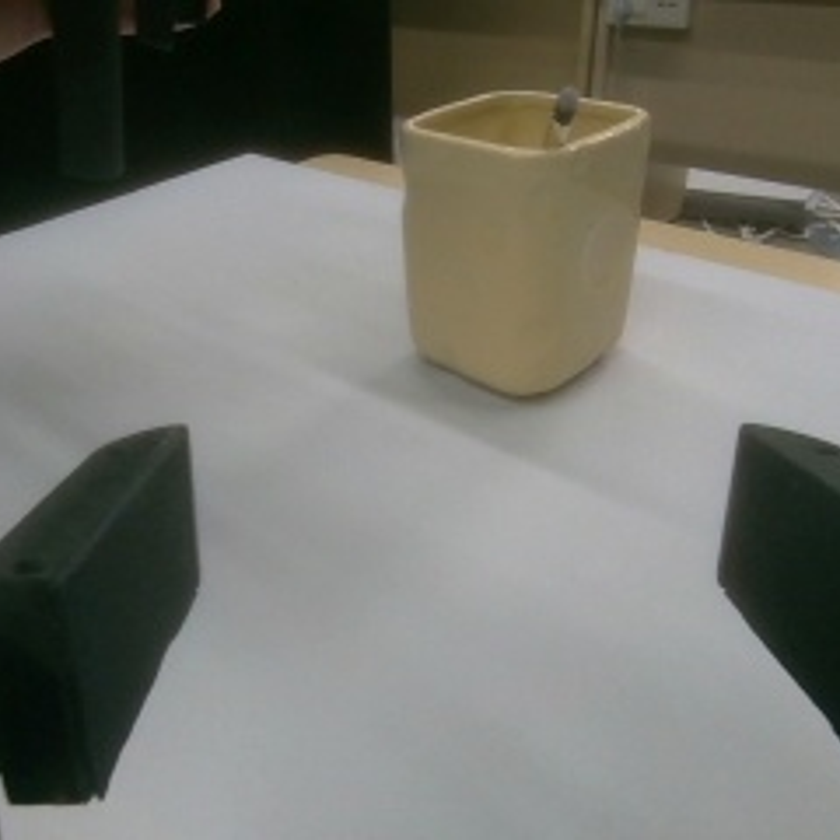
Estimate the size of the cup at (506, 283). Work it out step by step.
True size ≈ 13.7 cm
Opposite edges: (494, 388), (530, 93)
Apparent size = √((530 - 494)² + (388 - 93)²) = 297 px
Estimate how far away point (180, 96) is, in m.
0.971
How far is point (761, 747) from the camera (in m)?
0.197
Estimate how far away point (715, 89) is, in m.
1.477
